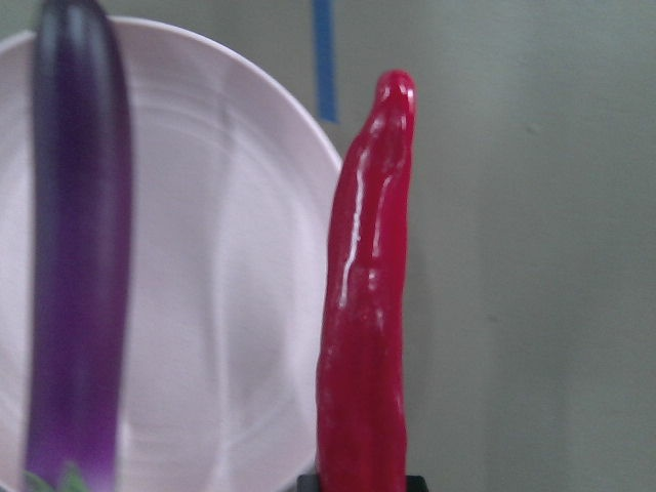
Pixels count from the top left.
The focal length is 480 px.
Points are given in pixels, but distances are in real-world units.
how far point (255, 385) from point (245, 396)
Reply in plain English.
From point (255, 385) to point (245, 396) it is 0.007 meters.
What depth would a depth sensor at the camera report for point (190, 171)? Reply in plain English.
In this image, the depth of point (190, 171) is roughly 0.232 meters.
How far away does point (601, 334) sit from the point where this was shot? Reply in plain English.
The depth of point (601, 334) is 0.230 meters.
How far apart are point (215, 269) and point (190, 171) in real space, point to point? Reply in plain English.
In the real scene, point (215, 269) and point (190, 171) are separated by 0.049 meters, point to point.
If I'm looking through this camera, how far away is point (546, 60)? Reply in plain English.
The camera is separated from point (546, 60) by 0.227 meters.
How far is point (245, 396) from me, looking through this camera? Reply in plain English.
From the lens, point (245, 396) is about 0.236 meters away.
How far off is point (215, 269) from whoever took this picture? Reply in plain English.
From where the picture was taken, point (215, 269) is about 0.233 meters away.
From the camera, how far is point (592, 339)? Reply in plain English.
The camera sees point (592, 339) at a depth of 0.231 meters.
